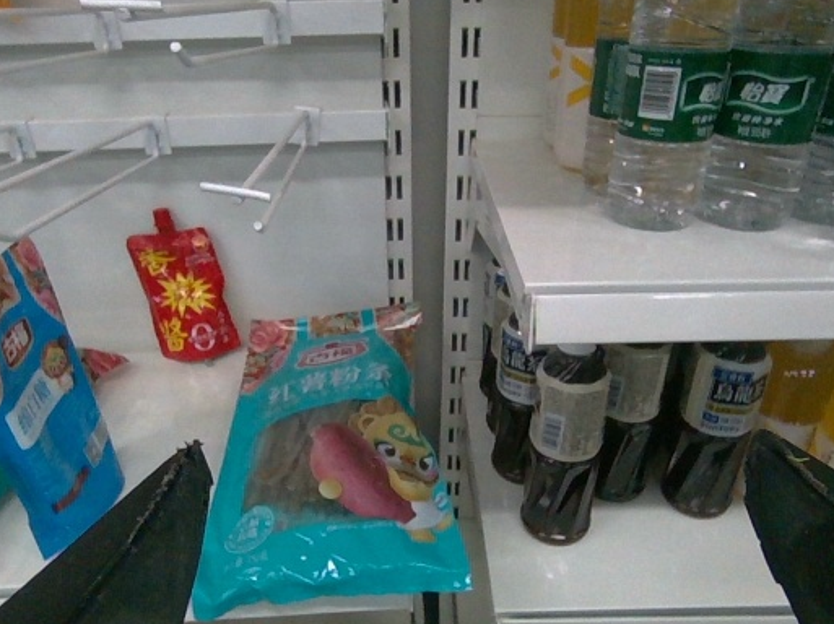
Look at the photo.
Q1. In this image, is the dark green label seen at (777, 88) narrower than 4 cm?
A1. no

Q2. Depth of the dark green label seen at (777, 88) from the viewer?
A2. approximately 40.2 cm

